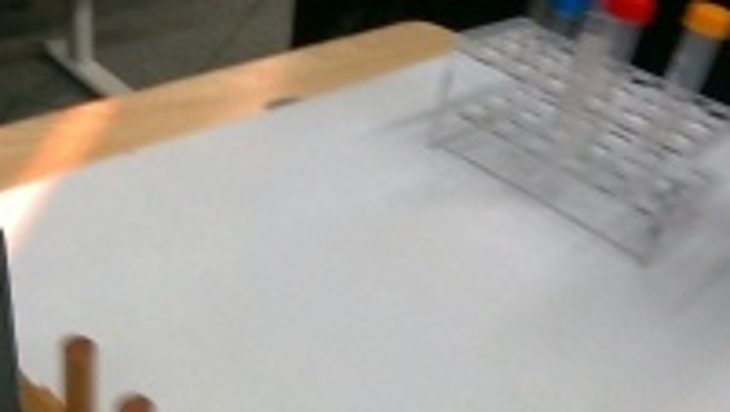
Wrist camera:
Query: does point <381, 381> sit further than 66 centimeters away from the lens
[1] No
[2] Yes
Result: [1] No
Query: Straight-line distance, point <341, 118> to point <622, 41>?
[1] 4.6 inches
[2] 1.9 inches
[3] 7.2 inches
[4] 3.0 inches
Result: [3] 7.2 inches
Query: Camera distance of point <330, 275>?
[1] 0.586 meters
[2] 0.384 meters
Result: [2] 0.384 meters
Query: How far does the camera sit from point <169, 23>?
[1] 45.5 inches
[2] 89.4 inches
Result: [2] 89.4 inches
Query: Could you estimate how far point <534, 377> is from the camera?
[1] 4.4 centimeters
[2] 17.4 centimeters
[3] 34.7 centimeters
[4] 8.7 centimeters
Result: [3] 34.7 centimeters
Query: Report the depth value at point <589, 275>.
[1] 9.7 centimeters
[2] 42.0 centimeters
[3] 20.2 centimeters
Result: [2] 42.0 centimeters
